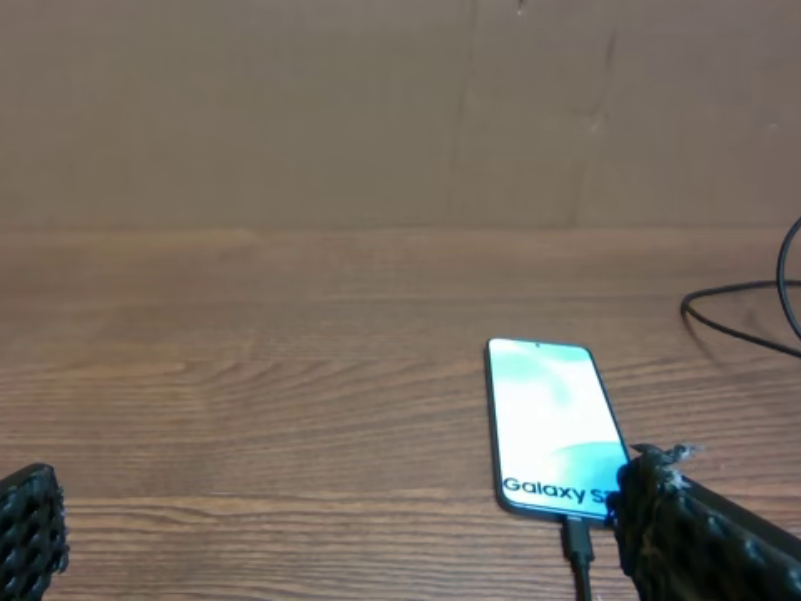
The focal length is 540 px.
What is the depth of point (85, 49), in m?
0.530
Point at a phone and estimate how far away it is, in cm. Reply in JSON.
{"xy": [554, 433], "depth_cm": 32.8}
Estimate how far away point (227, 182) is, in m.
0.599
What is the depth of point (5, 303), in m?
0.479
